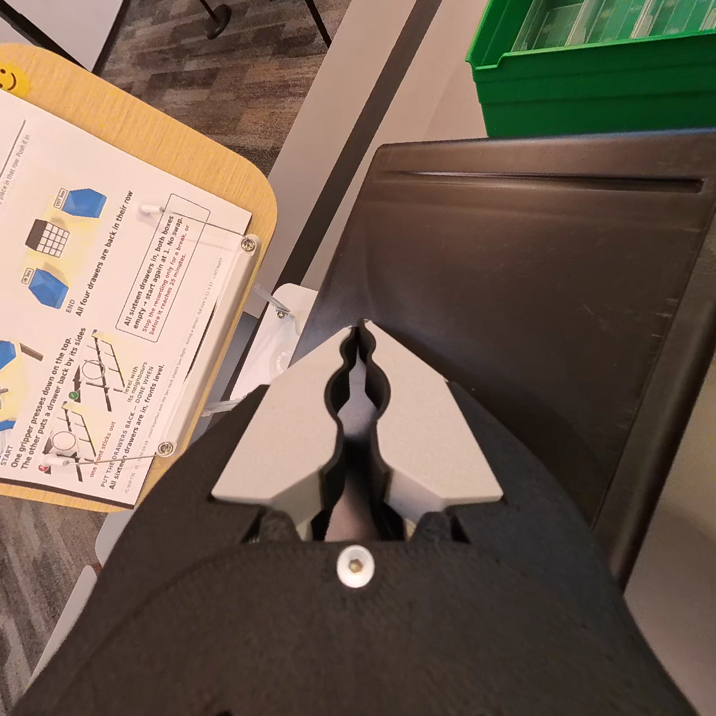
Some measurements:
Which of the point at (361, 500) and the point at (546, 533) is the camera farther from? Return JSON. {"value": "point at (361, 500)"}
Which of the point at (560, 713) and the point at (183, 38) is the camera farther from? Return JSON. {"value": "point at (183, 38)"}
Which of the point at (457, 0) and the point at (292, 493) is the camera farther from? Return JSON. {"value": "point at (457, 0)"}
